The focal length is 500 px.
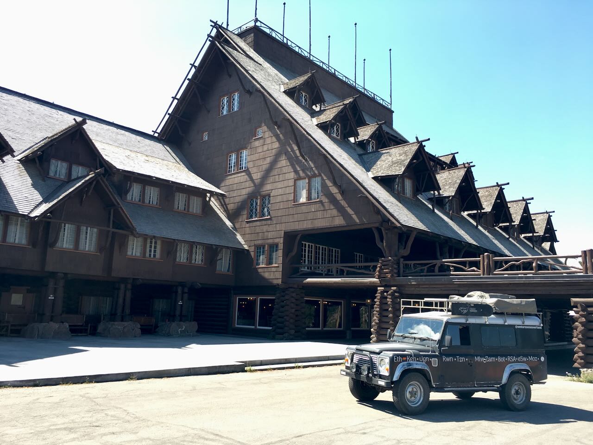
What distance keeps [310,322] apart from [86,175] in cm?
1586

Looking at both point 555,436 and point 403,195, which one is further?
point 403,195

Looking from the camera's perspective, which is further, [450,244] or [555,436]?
[450,244]

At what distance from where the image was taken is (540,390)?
15242 mm

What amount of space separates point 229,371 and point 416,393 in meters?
7.28

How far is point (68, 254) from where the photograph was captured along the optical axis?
24406 millimetres

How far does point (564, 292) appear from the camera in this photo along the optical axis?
19.7 metres

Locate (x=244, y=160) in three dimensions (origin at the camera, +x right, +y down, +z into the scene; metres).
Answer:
(-3.38, -4.05, 32.94)

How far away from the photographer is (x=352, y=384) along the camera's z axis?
1170 centimetres

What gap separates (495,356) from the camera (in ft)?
38.3

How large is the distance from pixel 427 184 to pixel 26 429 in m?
26.4

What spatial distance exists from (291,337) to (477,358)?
18.4 meters

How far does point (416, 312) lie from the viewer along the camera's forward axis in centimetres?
3027

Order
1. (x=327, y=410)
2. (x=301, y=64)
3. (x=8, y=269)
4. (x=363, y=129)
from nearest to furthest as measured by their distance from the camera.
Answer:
(x=327, y=410) < (x=8, y=269) < (x=363, y=129) < (x=301, y=64)

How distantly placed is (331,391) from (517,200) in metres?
35.3

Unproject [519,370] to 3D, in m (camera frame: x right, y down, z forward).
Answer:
(5.29, 3.51, 11.91)

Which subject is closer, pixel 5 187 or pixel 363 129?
pixel 5 187

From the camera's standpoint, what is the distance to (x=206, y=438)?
7.92 meters

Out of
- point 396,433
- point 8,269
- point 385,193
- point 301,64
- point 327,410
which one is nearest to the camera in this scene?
point 396,433

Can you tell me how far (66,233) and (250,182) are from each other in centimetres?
1166

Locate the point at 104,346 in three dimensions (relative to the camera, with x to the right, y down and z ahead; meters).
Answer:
(-7.87, 5.07, 20.66)

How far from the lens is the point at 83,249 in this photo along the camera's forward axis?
2508 centimetres

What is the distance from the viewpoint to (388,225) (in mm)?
25328
